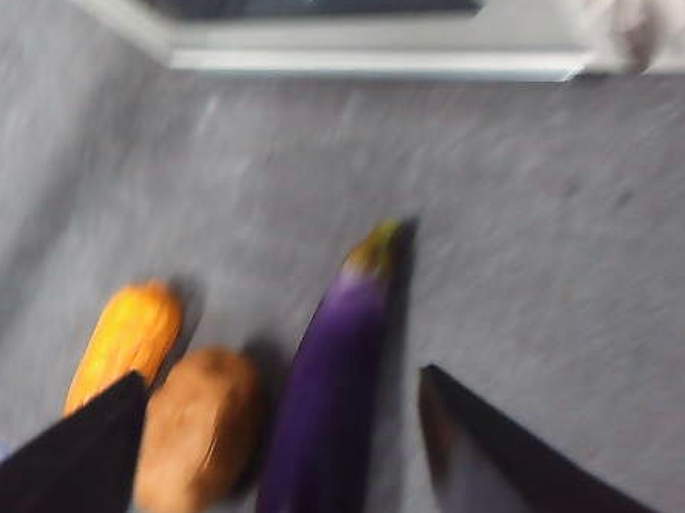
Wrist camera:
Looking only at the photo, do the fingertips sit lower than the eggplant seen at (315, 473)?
No.
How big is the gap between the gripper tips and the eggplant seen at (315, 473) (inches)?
Approx. 8.3 inches.
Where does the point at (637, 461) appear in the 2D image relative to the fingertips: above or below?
Below.
